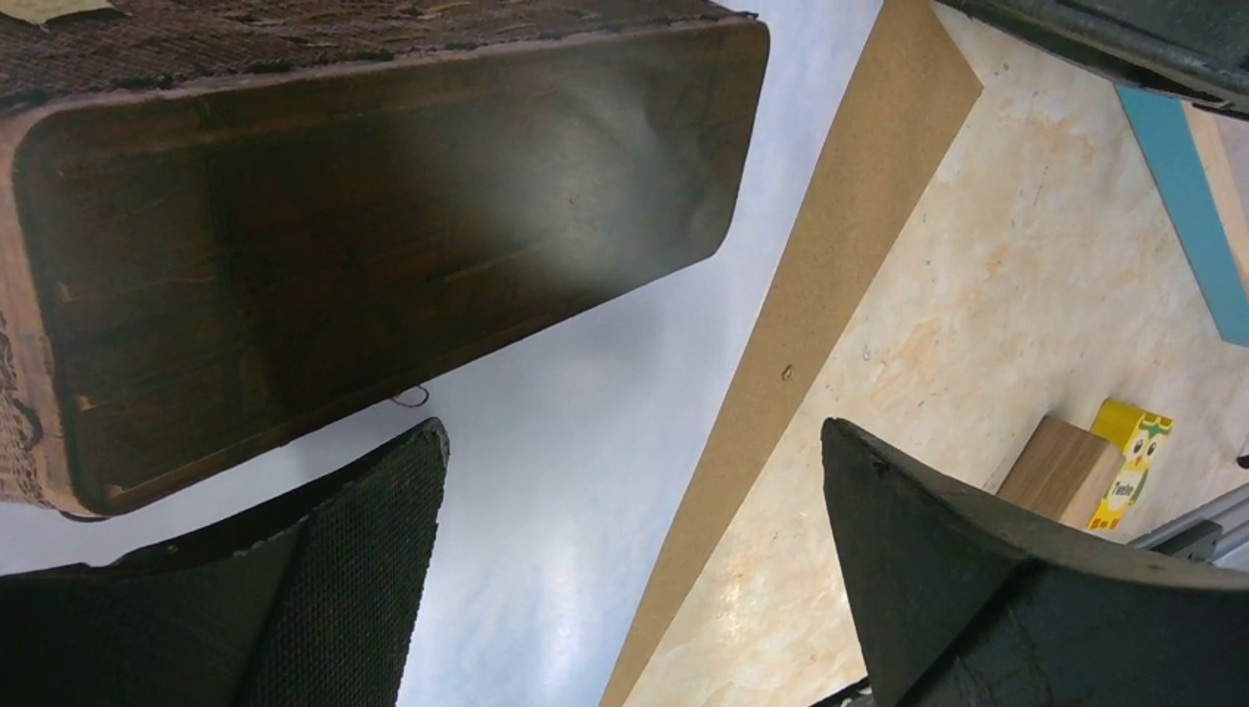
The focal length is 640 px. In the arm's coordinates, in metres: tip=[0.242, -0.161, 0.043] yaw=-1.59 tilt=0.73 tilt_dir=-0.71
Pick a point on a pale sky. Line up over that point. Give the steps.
Pale sky: pixel (576, 444)
Spot straight below the gripper: (583, 395)
Gap right in the image ≈ -0.003 m
Gap up in the image ≈ -0.015 m
Image right, in the arm's axes = (cos(yaw), sin(yaw)) = (cos(-1.59), sin(-1.59)) = (-0.019, -1.000)
Image up, in the arm's axes = (-sin(yaw), cos(yaw)) = (1.000, -0.019)
Move = gap right × image right + gap up × image up = -0.003 × (-0.019, -1.000) + (-0.015) × (1.000, -0.019) = (-0.015, 0.003) m
Target = tip + move = (0.242, -0.161) + (-0.015, 0.003) = (0.227, -0.158) m
Distance to move = √((-0.015)² + 0.003²) = 0.015 m
Lined up before moving (within 0.02 m)? 0.015 < 0.02, so yes
